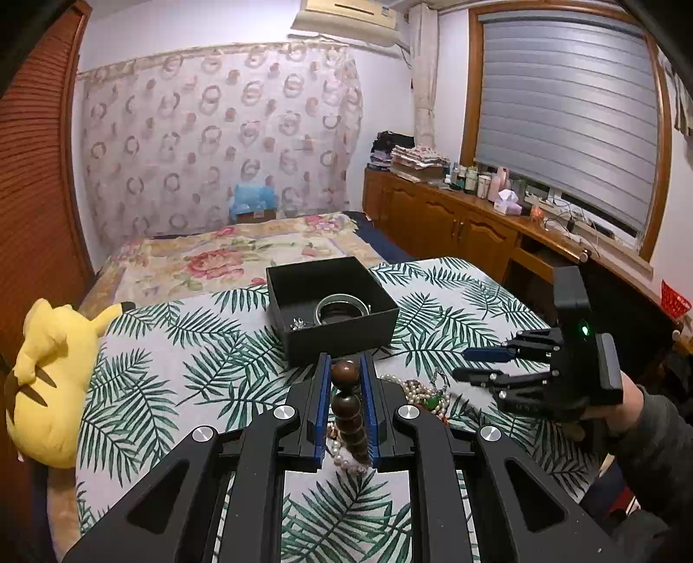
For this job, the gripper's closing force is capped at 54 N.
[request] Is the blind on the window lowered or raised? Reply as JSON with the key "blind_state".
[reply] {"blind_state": "lowered"}
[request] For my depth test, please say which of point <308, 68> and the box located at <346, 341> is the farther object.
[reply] Point <308, 68>.
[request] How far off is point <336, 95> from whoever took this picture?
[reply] About 171 centimetres.
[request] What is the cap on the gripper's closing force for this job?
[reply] The closing force is capped at 54 N.
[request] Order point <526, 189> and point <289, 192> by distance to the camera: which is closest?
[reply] Point <526, 189>.
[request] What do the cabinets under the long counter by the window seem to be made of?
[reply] The cabinets seem to be made of wood.
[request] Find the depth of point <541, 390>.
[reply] About 17 centimetres.
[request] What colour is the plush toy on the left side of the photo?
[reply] The plush toy is yellow.
